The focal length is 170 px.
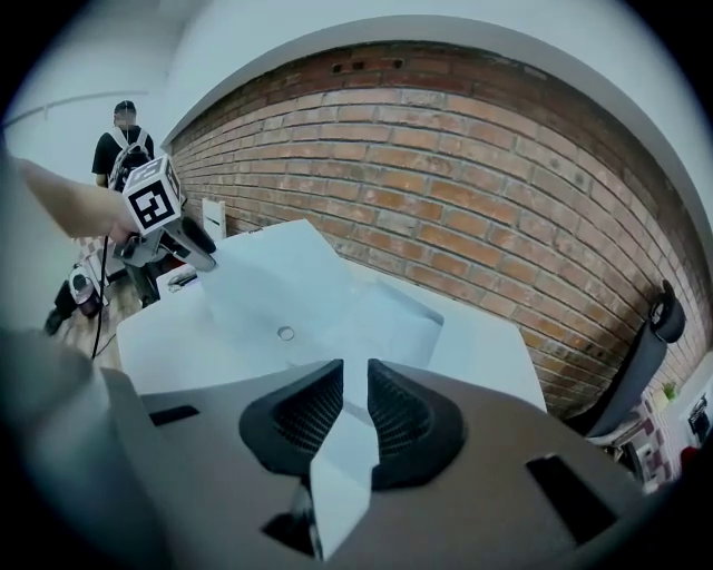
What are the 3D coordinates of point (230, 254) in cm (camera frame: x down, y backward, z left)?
(-5.6, -29.8, 26.3)

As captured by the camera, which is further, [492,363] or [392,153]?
[392,153]

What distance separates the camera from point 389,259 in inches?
19.58

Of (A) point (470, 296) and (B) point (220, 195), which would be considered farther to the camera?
(B) point (220, 195)

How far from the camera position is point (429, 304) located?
0.421 m

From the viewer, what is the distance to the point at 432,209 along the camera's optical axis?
39.2 centimetres

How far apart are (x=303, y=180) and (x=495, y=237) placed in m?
0.602

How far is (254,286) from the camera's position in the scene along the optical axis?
277 mm

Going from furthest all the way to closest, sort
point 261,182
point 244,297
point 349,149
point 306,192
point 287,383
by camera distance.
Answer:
point 261,182
point 306,192
point 349,149
point 244,297
point 287,383

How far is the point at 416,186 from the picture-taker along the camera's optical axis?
15.18 inches

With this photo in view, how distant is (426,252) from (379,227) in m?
0.150

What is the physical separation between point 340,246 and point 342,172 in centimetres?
23.4

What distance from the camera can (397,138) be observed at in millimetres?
352

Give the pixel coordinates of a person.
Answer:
(121, 140)

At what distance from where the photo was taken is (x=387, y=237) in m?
0.474

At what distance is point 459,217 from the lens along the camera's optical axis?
370mm

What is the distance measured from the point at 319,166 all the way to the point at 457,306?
595 millimetres

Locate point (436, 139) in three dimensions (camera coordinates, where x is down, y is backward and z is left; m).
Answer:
(-0.346, -0.316, -0.192)
